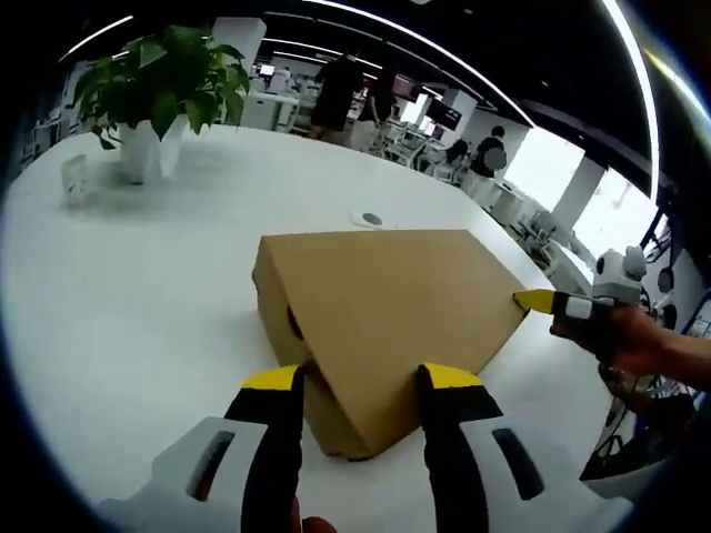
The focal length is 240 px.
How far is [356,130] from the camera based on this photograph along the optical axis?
95.67 inches

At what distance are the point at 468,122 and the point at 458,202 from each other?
21.866 ft

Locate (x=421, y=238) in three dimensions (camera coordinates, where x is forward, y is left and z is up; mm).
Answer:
(226, -57, 27)

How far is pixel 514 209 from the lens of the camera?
161.27 inches

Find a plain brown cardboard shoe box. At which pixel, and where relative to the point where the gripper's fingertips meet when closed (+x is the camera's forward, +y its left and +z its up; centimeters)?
(383,317), offset (1.4, -1.4, 2.0)

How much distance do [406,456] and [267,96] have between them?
329.7 centimetres

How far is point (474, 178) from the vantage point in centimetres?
325.6

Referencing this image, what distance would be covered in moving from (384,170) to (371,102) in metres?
2.04

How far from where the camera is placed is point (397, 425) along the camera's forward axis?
0.09 metres

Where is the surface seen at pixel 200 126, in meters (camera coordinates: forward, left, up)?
(0.292, 0.297, 0.253)

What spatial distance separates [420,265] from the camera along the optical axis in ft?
0.62

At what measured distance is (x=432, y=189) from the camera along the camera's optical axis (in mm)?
846

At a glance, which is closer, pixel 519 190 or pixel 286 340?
pixel 286 340

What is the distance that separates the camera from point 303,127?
2463 mm

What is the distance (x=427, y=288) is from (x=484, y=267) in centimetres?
11.1

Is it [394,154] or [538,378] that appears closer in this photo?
[538,378]

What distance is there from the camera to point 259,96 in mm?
2047

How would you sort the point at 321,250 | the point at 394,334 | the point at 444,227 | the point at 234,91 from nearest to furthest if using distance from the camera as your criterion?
the point at 394,334, the point at 321,250, the point at 234,91, the point at 444,227

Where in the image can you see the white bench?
(133, 289)
